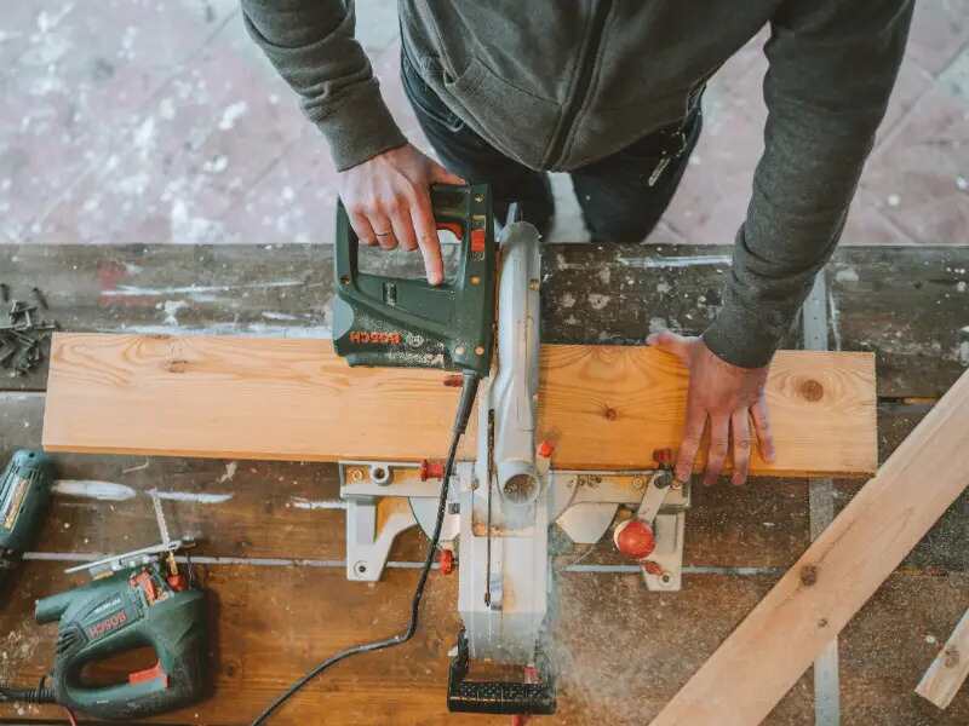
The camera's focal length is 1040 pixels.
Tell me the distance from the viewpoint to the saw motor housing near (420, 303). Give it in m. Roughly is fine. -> Looks like 1.12m.
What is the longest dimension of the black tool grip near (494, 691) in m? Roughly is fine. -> 0.12m end to end.
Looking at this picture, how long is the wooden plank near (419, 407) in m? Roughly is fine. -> About 1.00m, I think.
